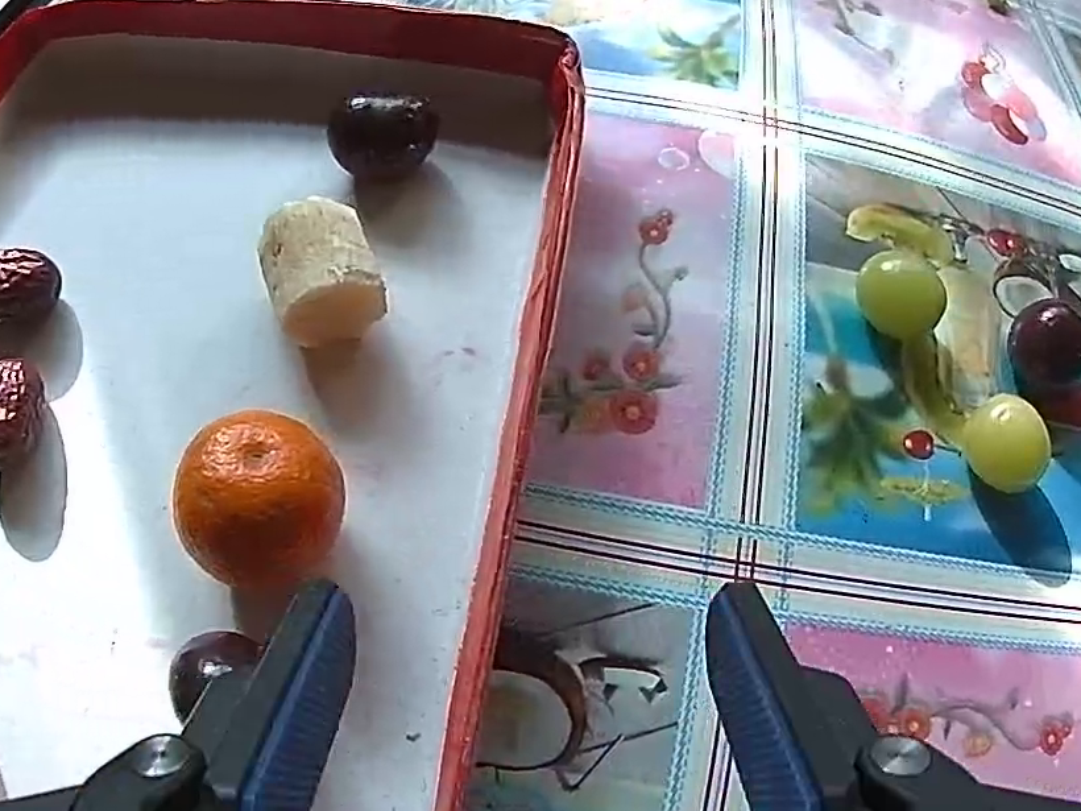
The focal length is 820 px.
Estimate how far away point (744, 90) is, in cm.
25.8
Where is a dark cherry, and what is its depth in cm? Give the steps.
Position in the image: (381, 136)
Edge pixels: (328, 138), (437, 138)
Size in pixels = 437 - 328 = 109 px
Real size ≈ 3.0 cm
Depth = focal length * real size / size in pixels = 820 * 3.0 / 109 = 22.6 cm
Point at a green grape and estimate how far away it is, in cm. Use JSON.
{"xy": [902, 297], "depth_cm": 20.0}
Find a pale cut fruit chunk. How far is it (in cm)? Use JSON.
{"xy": [323, 278], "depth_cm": 17.9}
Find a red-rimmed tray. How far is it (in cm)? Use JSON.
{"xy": [132, 141], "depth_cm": 23.2}
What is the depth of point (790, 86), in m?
0.261
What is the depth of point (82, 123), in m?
0.236
